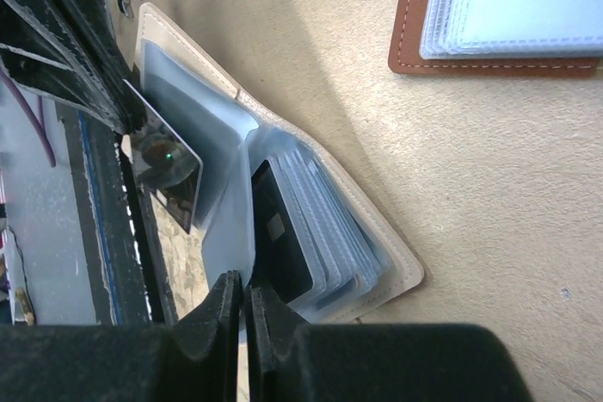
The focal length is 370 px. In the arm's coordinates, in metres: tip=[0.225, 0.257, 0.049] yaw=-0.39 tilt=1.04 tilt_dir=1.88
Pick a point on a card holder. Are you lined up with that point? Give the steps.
Card holder: at (577, 68)
Where the gripper would land if lowered vertically: (310, 275)
Gap right in the image ≈ 0.096 m
Gap up in the image ≈ 0.072 m
Image right, in the arm's axes = (cos(yaw), sin(yaw)) = (cos(-0.39), sin(-0.39)) = (0.925, -0.380)
Image up, in the arm's axes = (-sin(yaw), cos(yaw)) = (0.380, 0.925)
Move = gap right × image right + gap up × image up = 0.096 × (0.925, -0.380) + 0.072 × (0.380, 0.925) = (0.116, 0.030) m
New position = tip + move = (0.225, 0.257) + (0.116, 0.030) = (0.341, 0.287) m
Distance to move = √(0.116² + 0.030²) = 0.120 m
Lined up (within 0.02 m)? 0.120 ≥ 0.02, so no
